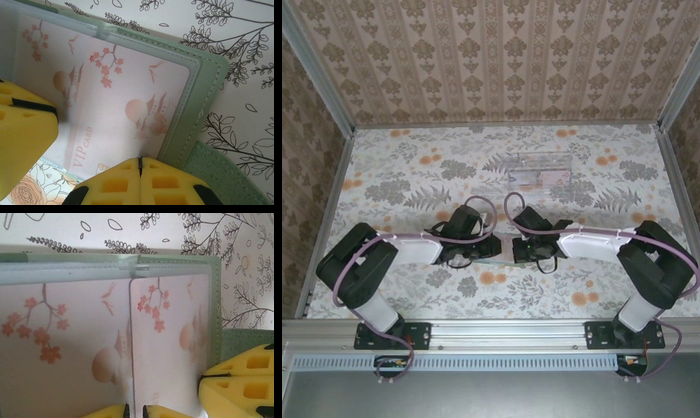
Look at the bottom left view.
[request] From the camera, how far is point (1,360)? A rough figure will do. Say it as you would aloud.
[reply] seven centimetres
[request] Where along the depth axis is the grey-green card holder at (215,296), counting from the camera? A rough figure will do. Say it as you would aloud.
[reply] fifteen centimetres
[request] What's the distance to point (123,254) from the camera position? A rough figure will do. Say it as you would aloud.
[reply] ten centimetres
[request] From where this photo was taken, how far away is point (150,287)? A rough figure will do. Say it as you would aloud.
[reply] eleven centimetres
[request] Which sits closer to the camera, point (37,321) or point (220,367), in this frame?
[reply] point (37,321)
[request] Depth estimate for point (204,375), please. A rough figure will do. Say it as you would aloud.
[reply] thirteen centimetres
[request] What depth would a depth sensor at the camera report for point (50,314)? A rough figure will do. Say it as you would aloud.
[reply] eight centimetres
